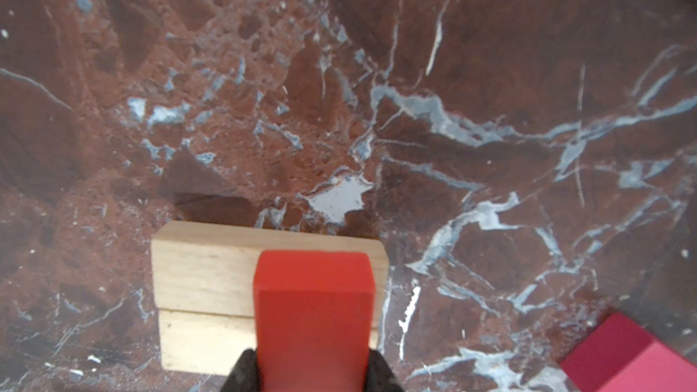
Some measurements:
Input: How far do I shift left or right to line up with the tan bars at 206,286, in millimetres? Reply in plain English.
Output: The sideways correction needed to align the end effector with the tan bars at 206,286 is 31 millimetres to the left.
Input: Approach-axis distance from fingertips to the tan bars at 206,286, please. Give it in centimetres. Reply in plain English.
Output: The tan bars at 206,286 lies ahead of the gripper tips, along the gripper axis, by 1.6 centimetres.
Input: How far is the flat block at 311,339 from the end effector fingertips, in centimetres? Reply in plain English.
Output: The gap between the jaw tips and the flat block at 311,339 is about 1.9 centimetres.
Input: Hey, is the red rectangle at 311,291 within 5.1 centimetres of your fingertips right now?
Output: yes
